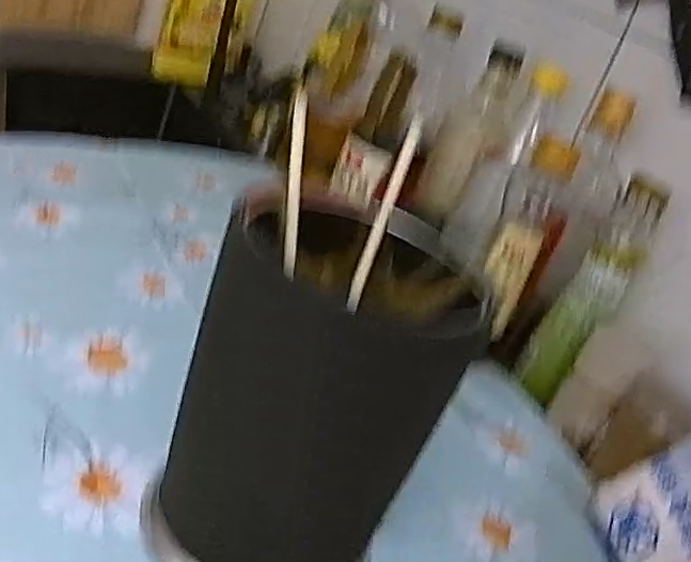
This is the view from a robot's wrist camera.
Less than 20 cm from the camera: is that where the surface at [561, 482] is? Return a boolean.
false
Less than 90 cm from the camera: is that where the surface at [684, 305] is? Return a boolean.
true
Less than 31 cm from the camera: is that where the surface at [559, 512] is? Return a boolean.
false
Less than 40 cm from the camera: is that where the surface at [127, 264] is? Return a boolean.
false
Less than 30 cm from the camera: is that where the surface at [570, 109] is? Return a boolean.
false
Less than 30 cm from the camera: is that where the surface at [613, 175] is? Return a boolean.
false
